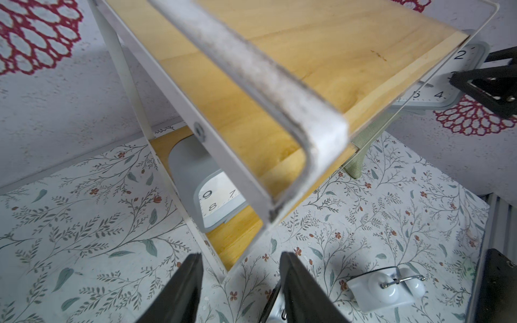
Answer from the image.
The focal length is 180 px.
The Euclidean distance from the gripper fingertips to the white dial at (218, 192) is 6.5 cm.
